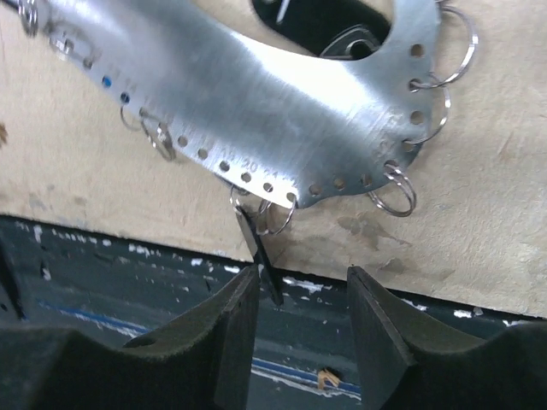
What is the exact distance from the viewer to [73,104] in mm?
180

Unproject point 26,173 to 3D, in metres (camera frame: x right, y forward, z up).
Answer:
(-0.134, 0.216, 0.017)

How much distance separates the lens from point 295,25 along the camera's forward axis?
4.75 inches

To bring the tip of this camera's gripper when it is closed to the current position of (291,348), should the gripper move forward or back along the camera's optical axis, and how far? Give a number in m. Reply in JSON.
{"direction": "forward", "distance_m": 0.041}

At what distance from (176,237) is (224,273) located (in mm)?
31

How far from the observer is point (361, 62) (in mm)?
122

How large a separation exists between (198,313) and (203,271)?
0.09 m

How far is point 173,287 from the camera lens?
205 mm

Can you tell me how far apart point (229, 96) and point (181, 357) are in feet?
0.34

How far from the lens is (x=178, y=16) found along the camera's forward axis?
0.14 metres

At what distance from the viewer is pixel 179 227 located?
0.19 metres

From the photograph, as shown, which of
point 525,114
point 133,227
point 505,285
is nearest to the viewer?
point 525,114

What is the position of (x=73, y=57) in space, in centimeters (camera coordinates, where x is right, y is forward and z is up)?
(-8.4, 16.5, 6.2)

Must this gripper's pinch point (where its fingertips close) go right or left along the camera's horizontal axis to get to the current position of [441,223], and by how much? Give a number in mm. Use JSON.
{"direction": "right", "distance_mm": 51}

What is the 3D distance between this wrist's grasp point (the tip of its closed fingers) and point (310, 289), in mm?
24

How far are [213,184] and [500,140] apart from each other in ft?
0.38

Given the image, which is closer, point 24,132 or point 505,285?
point 505,285

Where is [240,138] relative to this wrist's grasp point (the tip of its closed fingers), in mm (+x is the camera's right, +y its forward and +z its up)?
(-25, 1, 54)

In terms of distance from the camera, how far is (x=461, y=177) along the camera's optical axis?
0.408 ft

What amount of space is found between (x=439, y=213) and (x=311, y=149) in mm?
54

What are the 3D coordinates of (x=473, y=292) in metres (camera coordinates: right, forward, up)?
(0.080, 0.141, -0.035)

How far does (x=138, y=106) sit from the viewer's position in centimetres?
16.0

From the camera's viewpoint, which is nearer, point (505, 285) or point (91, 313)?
point (505, 285)

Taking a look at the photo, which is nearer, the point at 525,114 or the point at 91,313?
the point at 525,114

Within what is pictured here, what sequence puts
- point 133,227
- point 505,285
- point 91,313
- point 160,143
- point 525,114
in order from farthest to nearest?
point 91,313 > point 133,227 > point 160,143 > point 505,285 > point 525,114

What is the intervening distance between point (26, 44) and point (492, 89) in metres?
0.19

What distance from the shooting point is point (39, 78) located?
0.18 meters
